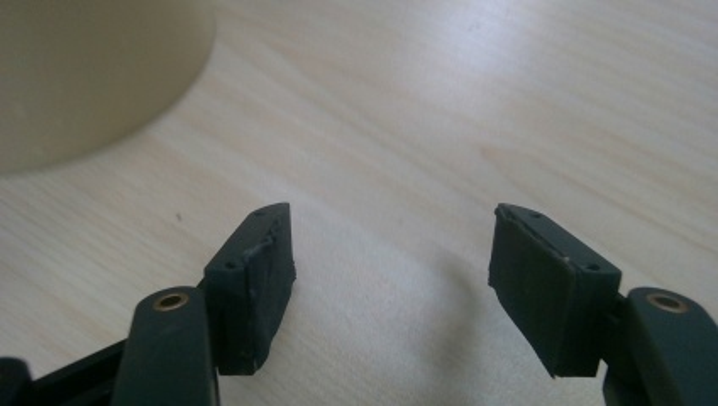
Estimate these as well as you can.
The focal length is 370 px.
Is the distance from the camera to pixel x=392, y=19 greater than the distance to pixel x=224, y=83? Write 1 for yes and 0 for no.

1

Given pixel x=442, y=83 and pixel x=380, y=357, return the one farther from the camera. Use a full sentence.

Out of pixel x=442, y=83 and pixel x=380, y=357, the one further from the camera is pixel x=442, y=83.

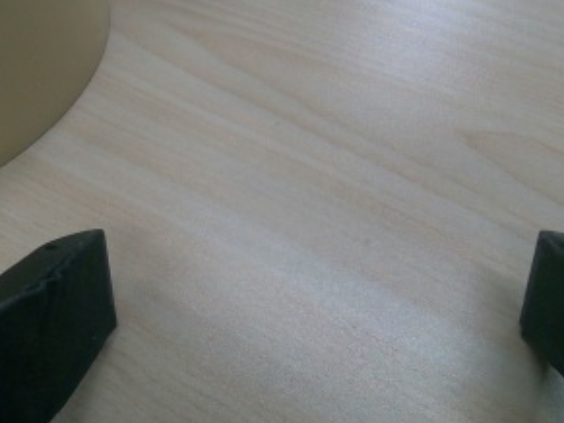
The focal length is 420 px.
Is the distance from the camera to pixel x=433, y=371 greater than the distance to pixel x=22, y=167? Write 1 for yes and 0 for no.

0

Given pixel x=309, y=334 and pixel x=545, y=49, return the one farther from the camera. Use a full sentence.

Out of pixel x=309, y=334 and pixel x=545, y=49, the one further from the camera is pixel x=545, y=49.

